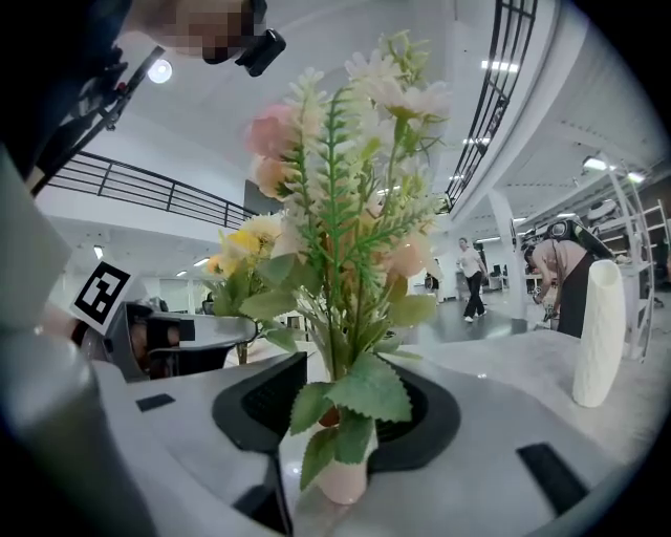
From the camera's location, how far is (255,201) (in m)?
4.310

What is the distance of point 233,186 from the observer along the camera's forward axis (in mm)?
3640

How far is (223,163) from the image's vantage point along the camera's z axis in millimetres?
3298

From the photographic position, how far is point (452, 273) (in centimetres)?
433.3

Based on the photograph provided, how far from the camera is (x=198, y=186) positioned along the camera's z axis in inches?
108.27

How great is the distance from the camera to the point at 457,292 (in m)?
4.207

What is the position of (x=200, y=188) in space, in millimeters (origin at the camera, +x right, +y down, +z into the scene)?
(-3181, -1967, 2802)

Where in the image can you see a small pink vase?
[345,477]

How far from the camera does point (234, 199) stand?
370.1 cm

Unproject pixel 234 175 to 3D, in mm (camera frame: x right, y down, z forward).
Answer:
(-2873, -2718, 3629)

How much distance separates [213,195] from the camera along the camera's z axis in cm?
308.4
